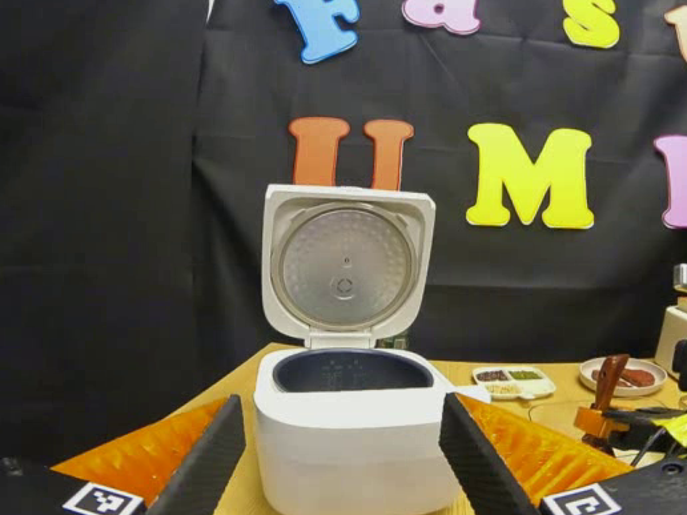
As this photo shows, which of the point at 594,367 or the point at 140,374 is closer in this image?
the point at 594,367

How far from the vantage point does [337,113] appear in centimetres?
107.7

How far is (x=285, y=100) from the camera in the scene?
1.081 meters

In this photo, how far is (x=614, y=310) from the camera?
98.9 centimetres

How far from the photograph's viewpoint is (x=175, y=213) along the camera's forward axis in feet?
3.409

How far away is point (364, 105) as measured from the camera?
1.069m

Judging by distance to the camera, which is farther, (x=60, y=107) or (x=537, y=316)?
(x=537, y=316)

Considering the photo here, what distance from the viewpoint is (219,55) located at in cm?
104.6

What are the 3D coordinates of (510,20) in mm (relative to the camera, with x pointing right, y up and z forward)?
(481, 768, 976)

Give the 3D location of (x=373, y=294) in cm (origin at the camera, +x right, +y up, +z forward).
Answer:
(4.2, -6.1, 60.5)

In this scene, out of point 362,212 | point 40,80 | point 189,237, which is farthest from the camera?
point 189,237

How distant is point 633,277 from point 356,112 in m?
0.926

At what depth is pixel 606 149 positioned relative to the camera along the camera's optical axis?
0.974 metres

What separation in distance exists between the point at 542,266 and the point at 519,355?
10.89 inches

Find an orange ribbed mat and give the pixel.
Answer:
[542, 450]

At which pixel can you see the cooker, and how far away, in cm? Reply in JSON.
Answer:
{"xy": [352, 445], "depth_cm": 33.0}

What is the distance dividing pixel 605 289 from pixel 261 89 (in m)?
1.131

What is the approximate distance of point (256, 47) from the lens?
1058 millimetres

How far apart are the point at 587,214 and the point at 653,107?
44.5cm
